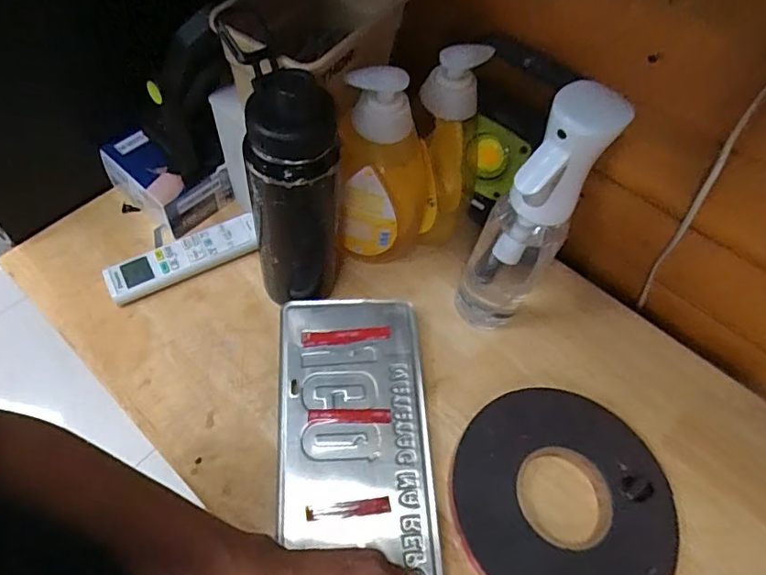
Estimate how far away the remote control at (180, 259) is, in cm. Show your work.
Opposite edges: (107, 290), (255, 230)
Real span across the line of sight ≈ 17.6 cm
Apparent span = √((255 - 107)² + (290 - 230)²) = 160 px
Focal length ≈ 530 px
Distance = focal length × real span / apparent span = 530 × 17.6 / 160 = 58.3 cm
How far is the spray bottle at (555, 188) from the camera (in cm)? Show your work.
Opposite edges: (605, 85), (472, 324)
Real span across the line of sight ≈ 24.0 cm
Apparent span = √((605 - 472)² + (324 - 85)²) = 274 px
Distance = focal length × real span / apparent span = 530 × 24.0 / 274 = 46.4 cm
